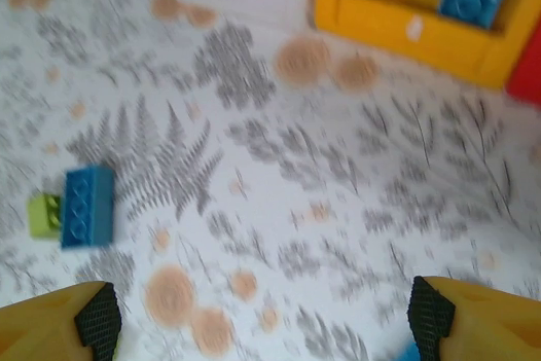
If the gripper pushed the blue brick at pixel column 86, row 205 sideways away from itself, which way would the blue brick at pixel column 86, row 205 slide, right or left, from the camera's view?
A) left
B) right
A

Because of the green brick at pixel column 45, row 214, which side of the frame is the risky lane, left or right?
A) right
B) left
B

